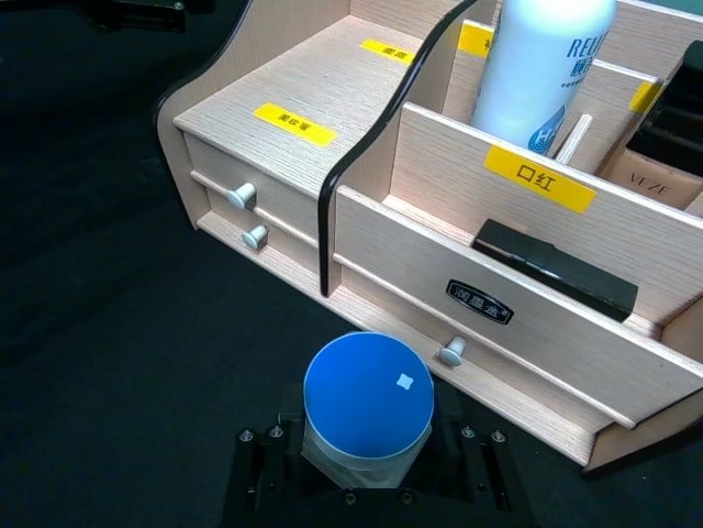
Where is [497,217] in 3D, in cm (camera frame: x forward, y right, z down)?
(22.4, 7.7, -2.4)

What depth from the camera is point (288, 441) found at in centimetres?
13.7

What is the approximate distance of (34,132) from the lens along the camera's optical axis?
0.358 m

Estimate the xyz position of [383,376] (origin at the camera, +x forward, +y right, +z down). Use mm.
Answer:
(159, 13, 41)

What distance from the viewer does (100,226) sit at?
0.296 m

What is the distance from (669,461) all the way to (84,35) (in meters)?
0.616

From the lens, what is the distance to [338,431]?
14.9 centimetres

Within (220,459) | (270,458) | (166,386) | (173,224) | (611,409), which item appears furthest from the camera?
(173,224)

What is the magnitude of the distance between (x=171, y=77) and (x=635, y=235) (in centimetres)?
41.3

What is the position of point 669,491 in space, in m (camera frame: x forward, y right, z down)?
(0.204, 0.153, 0.108)

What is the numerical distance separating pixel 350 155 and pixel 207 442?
0.512ft

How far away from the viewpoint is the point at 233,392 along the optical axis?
22.8 centimetres

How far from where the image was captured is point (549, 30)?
0.166 m

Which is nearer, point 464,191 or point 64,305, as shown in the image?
point 464,191

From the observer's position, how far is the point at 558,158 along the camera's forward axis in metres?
0.201

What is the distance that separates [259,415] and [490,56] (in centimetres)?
20.5

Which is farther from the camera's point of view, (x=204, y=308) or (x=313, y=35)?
(x=313, y=35)

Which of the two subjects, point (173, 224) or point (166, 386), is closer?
point (166, 386)

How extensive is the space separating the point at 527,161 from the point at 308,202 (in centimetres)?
10.4

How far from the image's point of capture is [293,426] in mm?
142

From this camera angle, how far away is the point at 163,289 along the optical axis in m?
0.265

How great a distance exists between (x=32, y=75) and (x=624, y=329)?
51.9 centimetres

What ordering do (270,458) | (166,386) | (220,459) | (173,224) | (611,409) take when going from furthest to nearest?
(173,224) > (166,386) > (220,459) > (611,409) > (270,458)
